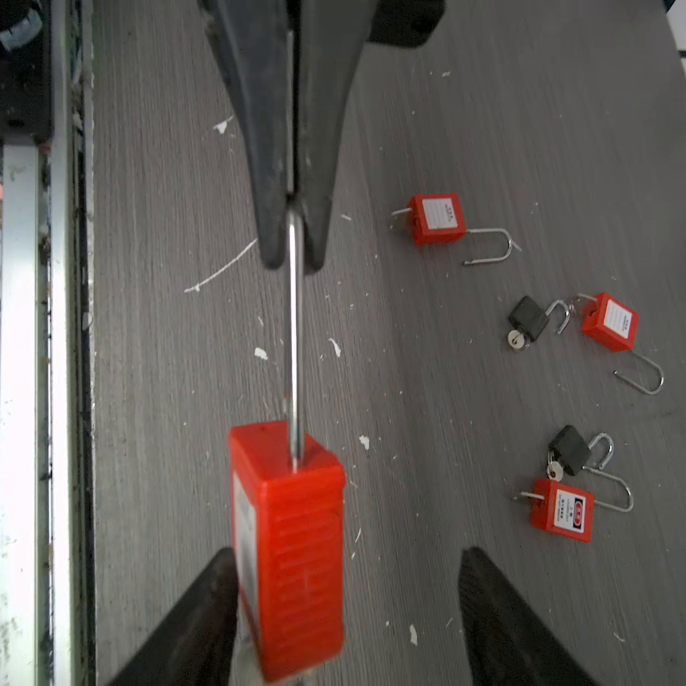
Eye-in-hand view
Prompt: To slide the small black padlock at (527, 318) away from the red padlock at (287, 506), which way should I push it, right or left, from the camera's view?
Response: right

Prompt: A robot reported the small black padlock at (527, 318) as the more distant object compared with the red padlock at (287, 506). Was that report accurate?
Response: yes

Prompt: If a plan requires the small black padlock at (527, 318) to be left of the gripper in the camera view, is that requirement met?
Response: no

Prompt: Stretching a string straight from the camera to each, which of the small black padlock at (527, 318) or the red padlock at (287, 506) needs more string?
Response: the small black padlock

